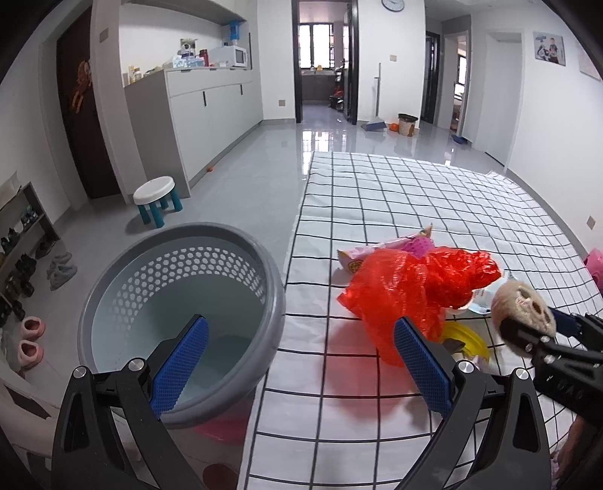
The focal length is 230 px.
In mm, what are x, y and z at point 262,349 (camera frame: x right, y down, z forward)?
(-31, 79, 173)

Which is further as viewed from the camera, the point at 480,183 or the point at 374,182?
the point at 480,183

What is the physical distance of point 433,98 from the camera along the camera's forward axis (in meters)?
3.312

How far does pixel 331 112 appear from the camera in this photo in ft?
11.623

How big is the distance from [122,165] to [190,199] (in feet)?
2.038

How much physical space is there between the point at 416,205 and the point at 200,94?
5.244ft

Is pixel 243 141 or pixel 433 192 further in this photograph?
pixel 243 141

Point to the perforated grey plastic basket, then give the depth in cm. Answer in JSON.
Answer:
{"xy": [181, 302], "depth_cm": 35.4}

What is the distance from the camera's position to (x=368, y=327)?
0.490 feet

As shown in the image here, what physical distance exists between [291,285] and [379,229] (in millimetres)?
156

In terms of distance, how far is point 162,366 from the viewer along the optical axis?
0.214 feet

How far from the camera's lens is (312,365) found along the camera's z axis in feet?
0.592

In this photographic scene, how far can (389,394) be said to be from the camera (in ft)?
0.512

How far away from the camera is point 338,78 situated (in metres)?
3.491

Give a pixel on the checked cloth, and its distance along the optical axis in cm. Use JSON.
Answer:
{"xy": [415, 196], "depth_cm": 39.4}

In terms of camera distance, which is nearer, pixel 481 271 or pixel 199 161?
pixel 481 271

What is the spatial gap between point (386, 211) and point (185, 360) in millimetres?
347

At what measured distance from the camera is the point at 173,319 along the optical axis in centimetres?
35.1

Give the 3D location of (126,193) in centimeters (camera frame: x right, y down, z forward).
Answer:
(-130.6, -43.8, 132.0)
